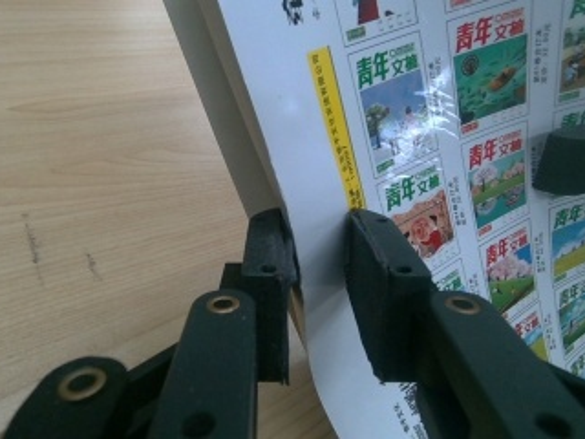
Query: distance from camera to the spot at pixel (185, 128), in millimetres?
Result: Approximately 253 mm.
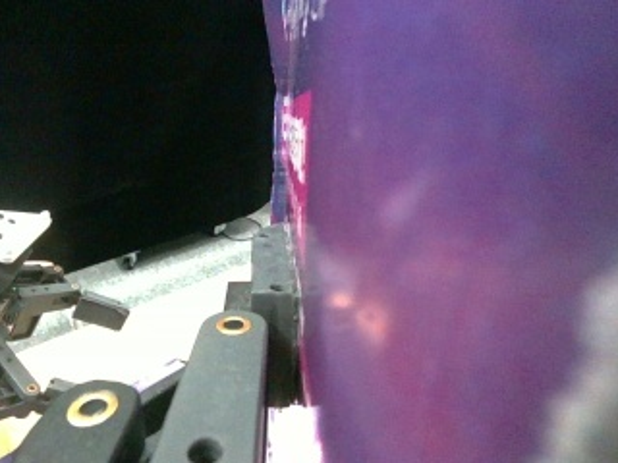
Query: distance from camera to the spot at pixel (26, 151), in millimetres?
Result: Approximately 1045 mm.
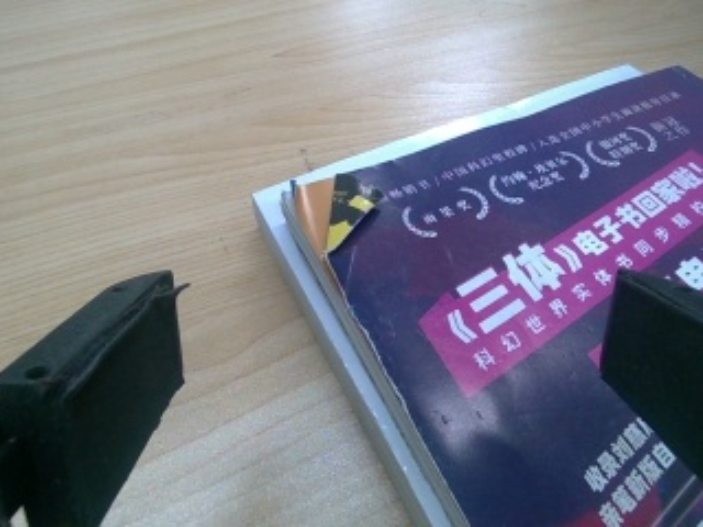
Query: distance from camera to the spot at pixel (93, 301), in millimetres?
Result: Approximately 78 mm.
